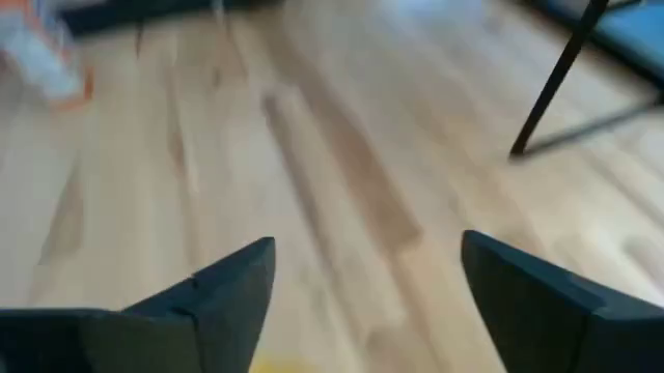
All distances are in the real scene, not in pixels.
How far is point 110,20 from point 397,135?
1.495 feet

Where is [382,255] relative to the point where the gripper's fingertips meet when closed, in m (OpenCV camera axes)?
(0.025, 0.038, 0.160)

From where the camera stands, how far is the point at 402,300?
248mm

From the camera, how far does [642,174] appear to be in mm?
303

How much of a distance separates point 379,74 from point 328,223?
0.696ft

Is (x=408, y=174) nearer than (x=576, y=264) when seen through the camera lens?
No

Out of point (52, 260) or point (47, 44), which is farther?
point (47, 44)

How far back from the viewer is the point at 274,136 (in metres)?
0.352

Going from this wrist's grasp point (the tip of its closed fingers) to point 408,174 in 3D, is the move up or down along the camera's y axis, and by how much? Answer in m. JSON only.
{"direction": "up", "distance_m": 0.029}

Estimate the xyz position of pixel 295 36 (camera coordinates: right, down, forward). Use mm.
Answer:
(-60, -205, 462)

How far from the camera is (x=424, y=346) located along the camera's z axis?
22.9 centimetres

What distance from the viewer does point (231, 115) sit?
37.4cm

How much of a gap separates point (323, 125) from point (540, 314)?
30.8cm

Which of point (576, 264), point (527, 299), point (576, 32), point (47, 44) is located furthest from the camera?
point (47, 44)

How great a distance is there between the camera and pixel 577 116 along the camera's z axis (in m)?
0.349

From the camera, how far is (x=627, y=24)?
1.386ft

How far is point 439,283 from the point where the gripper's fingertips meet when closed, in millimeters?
169

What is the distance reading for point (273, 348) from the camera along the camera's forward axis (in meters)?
0.232

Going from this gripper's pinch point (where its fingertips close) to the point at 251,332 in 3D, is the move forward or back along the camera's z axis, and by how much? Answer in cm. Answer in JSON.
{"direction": "back", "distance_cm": 2.4}

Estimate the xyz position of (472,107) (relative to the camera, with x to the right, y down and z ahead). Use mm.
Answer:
(146, -85, 364)

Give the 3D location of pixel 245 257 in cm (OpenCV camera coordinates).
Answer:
(-2.3, 1.8, 8.2)

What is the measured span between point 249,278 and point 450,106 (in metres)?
0.338

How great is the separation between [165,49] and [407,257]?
16.90 inches

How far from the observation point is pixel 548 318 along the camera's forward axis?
0.218 ft

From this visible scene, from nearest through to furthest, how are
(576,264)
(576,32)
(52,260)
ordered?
(576,32), (576,264), (52,260)

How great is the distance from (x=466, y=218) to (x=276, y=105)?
23.5 centimetres

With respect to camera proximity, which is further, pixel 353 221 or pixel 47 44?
pixel 47 44
